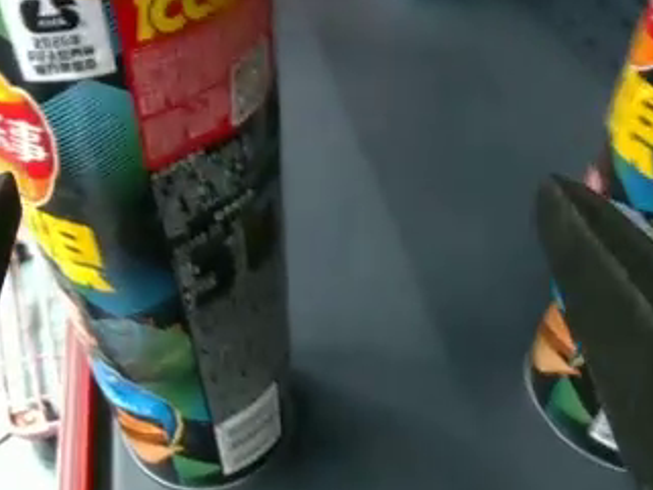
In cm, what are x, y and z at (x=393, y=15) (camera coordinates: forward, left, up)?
(46.6, -4.4, 15.9)

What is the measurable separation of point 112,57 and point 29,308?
1.474 meters

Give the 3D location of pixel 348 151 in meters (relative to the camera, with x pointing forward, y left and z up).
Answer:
(0.372, -0.010, 0.052)

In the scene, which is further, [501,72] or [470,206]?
[501,72]

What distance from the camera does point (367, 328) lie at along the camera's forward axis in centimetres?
29.3

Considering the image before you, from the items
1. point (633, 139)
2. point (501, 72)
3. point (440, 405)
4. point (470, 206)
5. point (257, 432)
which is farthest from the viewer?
point (501, 72)

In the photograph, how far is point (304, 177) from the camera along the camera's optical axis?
1.166 feet

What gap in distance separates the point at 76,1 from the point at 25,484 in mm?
1338

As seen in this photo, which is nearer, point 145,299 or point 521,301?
point 145,299

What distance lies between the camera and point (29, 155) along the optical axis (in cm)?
12.6

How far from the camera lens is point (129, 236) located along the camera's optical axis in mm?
143

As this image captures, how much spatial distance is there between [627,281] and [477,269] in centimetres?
21.7

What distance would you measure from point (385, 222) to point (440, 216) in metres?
0.027

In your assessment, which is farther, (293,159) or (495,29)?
(495,29)

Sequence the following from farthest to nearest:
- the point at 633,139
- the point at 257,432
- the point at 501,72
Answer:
1. the point at 501,72
2. the point at 257,432
3. the point at 633,139

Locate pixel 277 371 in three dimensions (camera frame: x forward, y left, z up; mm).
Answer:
(213, 17, -40)

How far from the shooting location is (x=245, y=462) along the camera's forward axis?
0.230 m

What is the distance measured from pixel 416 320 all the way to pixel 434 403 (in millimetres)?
42

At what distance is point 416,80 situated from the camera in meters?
0.416

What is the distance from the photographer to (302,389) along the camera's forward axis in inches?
10.66

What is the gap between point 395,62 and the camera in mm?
429

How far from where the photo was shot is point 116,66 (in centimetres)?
11.3

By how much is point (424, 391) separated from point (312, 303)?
0.062m
